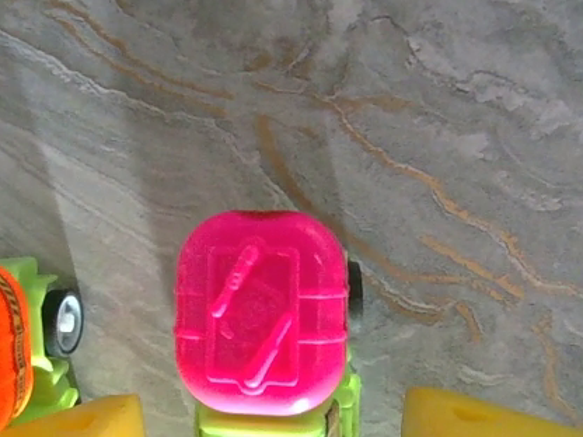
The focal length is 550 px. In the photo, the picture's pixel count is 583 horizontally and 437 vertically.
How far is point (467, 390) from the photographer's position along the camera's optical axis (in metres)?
0.109

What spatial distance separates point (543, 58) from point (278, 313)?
0.238ft

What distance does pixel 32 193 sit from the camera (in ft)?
0.362

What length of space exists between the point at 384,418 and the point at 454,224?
0.133ft

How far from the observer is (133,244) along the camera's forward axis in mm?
110

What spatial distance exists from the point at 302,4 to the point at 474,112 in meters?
0.039

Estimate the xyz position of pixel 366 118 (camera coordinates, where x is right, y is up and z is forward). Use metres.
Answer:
(0.014, 0.019, 0.107)

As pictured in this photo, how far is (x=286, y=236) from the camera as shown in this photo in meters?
0.076

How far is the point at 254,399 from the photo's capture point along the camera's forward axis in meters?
0.075

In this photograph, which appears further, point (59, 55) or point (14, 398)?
point (59, 55)

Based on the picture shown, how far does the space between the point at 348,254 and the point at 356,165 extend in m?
0.017

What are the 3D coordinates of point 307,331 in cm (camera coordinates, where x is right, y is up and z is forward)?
(0.2, -1.5, 7.4)

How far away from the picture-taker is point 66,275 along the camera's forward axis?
0.364 feet

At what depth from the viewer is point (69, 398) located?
0.105 metres

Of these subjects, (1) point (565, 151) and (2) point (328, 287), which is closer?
(2) point (328, 287)

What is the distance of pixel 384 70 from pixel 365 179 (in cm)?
2.1

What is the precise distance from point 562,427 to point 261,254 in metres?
0.047

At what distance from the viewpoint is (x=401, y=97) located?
4.19 inches

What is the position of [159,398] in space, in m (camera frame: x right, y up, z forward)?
(-0.027, -0.037, 0.112)

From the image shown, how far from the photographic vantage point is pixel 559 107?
0.105 m

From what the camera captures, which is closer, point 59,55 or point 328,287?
point 328,287
